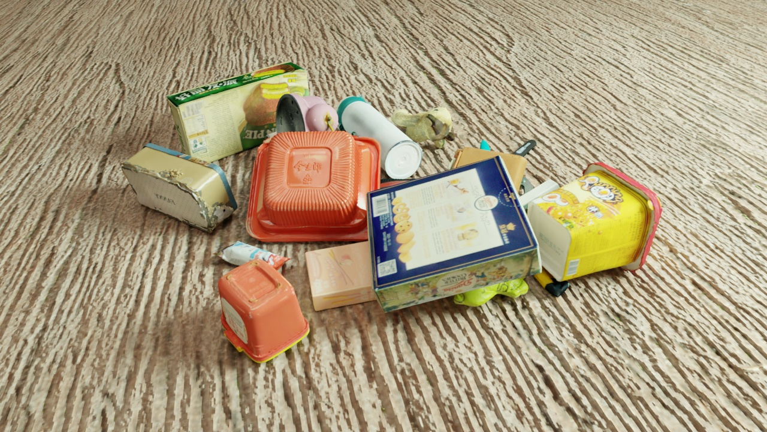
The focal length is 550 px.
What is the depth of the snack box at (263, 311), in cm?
60.4
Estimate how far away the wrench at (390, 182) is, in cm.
81.2
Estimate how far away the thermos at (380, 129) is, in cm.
93.6
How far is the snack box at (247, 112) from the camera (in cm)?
97.3
